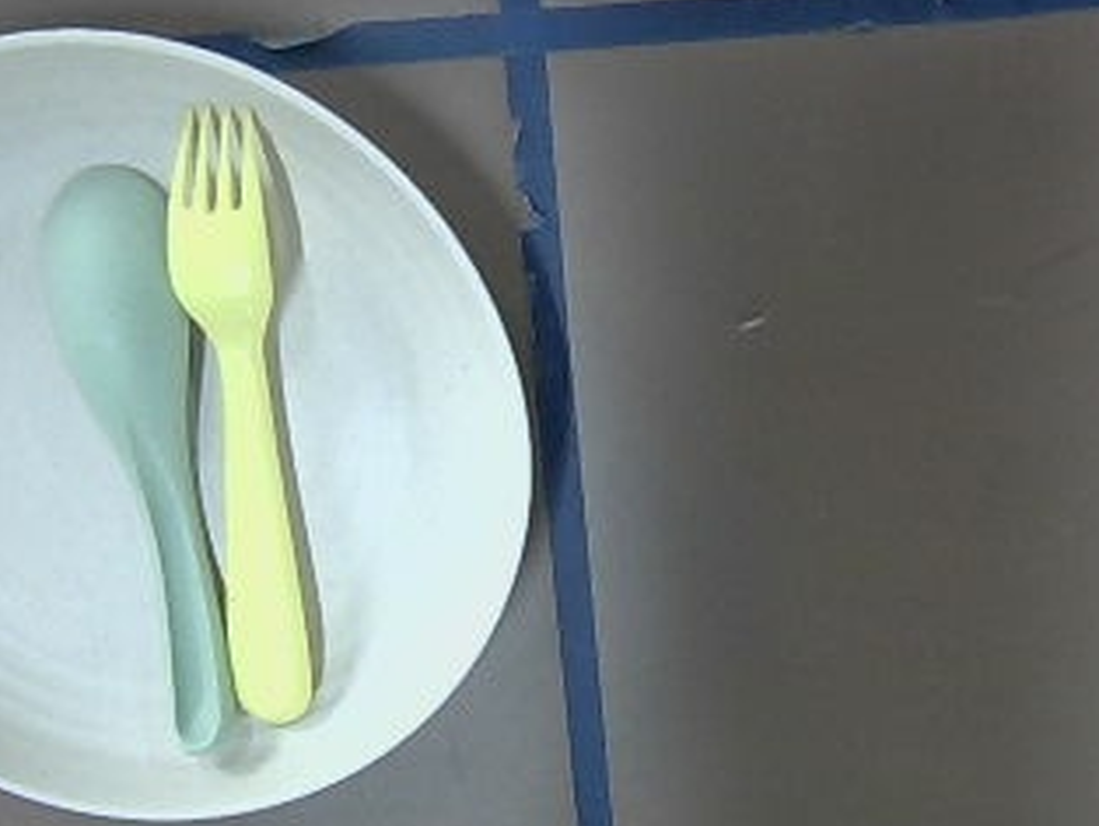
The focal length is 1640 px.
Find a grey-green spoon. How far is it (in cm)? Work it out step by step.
Position in the image: (124, 330)
Edge pixels: (91, 168), (198, 750)
Apparent size = sqrt((198 - 91)**2 + (750 - 168)**2) = 592 px
Actual size ~ 14.9 cm
Distance = focal length * actual size / apparent size = 1640 * 14.9 / 592 = 41.3 cm
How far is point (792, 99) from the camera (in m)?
0.391
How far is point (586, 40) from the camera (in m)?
0.388
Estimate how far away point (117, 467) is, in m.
0.423
